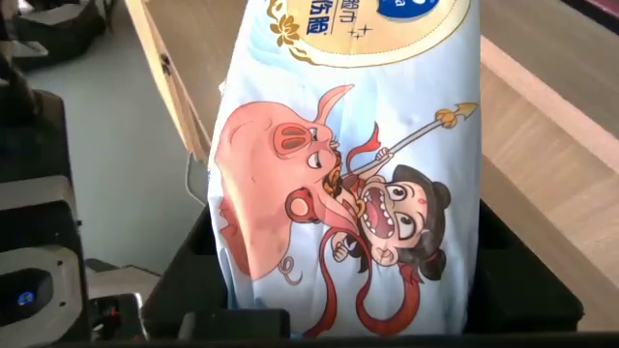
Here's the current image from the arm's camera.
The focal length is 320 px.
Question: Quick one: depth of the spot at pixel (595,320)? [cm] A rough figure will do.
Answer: approximately 50 cm

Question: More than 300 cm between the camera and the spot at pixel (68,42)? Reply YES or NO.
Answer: NO

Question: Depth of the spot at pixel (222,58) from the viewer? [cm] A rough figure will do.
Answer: approximately 74 cm

